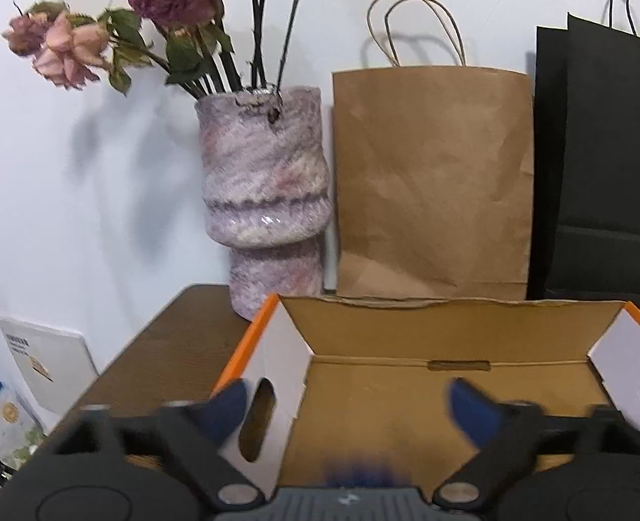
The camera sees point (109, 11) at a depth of 11.2 inches.
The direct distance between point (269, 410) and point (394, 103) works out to 11.8 inches.
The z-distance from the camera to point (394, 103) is 13.8 inches.
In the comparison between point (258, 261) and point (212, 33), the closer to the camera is point (212, 33).
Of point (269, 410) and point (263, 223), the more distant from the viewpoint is point (263, 223).
